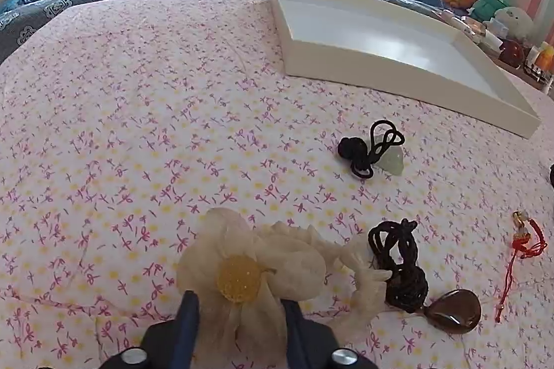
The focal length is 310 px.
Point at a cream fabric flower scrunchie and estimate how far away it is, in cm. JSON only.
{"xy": [239, 269], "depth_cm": 11.5}
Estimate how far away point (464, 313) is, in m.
0.124
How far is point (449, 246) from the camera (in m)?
0.155
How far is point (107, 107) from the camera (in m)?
0.201
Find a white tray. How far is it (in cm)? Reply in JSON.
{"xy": [338, 36], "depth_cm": 29.2}
